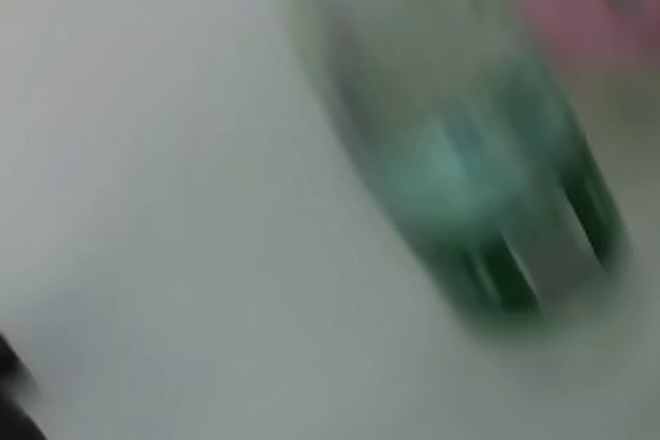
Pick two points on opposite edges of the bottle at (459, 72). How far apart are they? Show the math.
Physical size ≈ 5.7 cm
Edge pixels: (342, 139), (526, 35)
Apparent size = √((526 - 342)² + (139 - 35)²) = 211 px
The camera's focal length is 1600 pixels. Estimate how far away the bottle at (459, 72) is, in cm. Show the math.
Depth = focal length · physical size / apparent size = 1600 · 5.7 / 211 = 43.2 cm
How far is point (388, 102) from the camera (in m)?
0.41
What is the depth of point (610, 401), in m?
0.48
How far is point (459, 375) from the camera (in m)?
0.50
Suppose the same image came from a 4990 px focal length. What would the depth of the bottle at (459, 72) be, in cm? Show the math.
Depth = focal length · physical size / apparent size = 4990 · 5.7 / 211 = 134.8 cm
